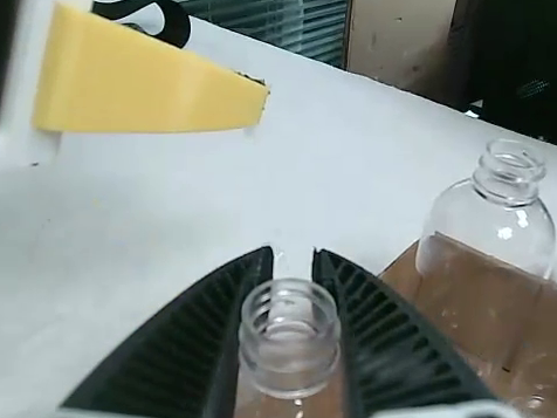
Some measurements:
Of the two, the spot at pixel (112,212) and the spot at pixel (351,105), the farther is the spot at pixel (351,105).
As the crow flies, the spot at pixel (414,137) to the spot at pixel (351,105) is 77 mm.
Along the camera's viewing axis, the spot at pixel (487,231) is 191 mm out.
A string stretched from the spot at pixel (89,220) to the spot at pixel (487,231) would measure 246 mm.
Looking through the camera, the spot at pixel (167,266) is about 309 mm away.
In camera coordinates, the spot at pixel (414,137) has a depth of 454 mm.
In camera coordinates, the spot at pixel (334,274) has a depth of 121 mm.
